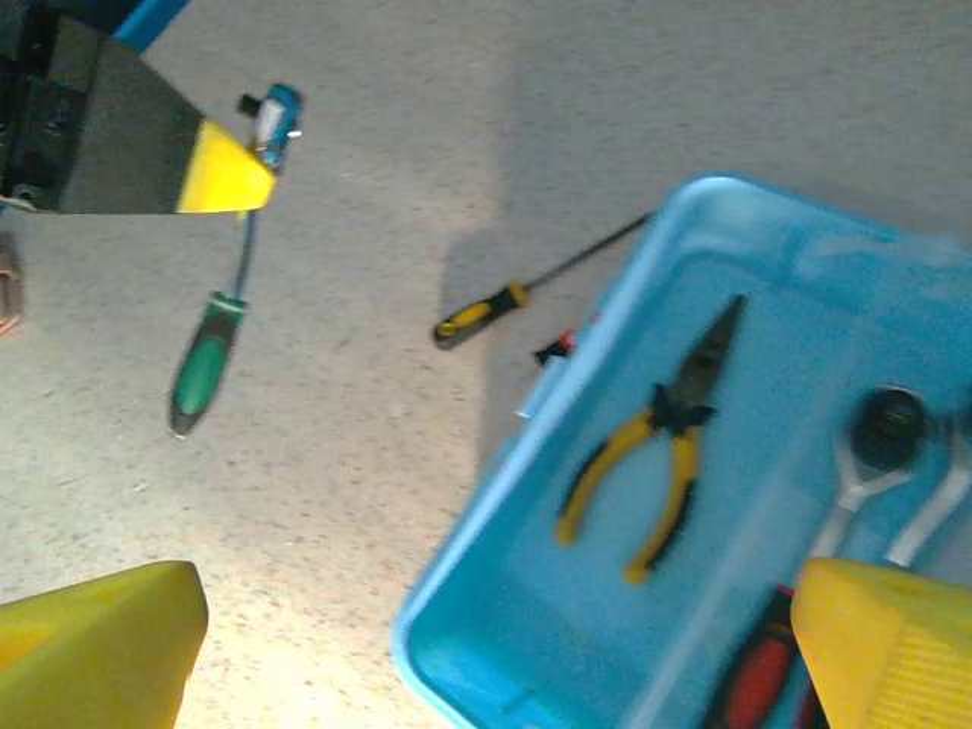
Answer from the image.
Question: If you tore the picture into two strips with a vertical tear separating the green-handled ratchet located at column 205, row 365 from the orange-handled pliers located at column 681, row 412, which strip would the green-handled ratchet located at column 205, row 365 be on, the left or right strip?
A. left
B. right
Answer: A.

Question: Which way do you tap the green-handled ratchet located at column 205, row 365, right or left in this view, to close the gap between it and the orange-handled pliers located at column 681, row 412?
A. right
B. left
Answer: A.

